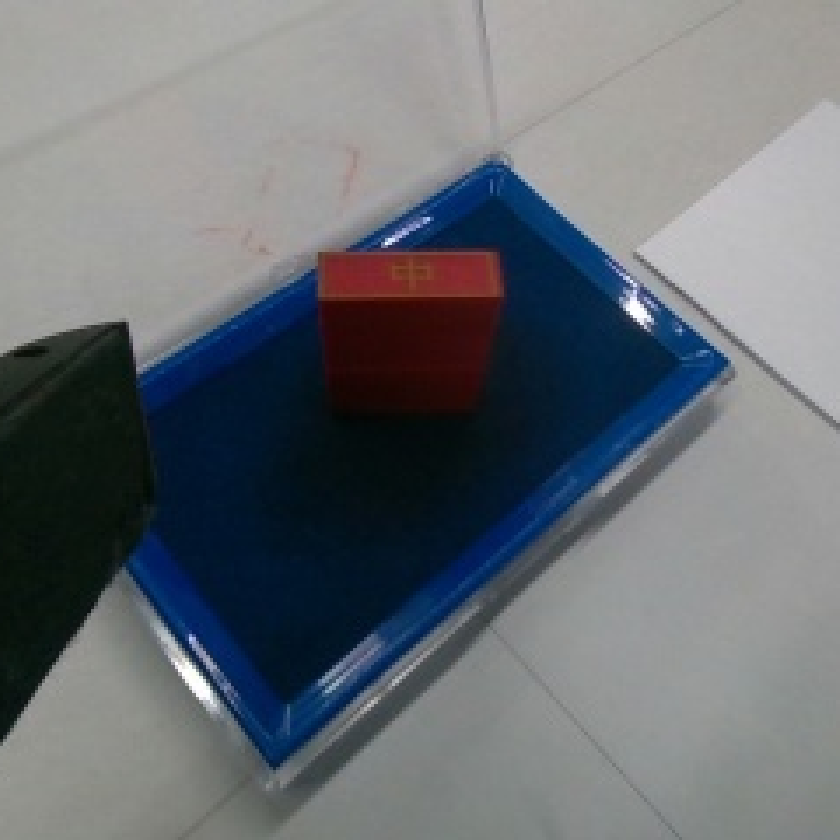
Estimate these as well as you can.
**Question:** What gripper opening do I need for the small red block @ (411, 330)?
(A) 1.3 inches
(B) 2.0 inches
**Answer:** A

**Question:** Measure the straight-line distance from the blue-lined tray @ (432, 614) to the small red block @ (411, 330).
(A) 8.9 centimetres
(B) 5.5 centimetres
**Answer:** B

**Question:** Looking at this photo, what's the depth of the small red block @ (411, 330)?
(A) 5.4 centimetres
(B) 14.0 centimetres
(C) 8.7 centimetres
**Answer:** B

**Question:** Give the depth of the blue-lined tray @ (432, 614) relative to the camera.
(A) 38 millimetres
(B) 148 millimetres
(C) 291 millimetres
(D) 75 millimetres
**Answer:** B

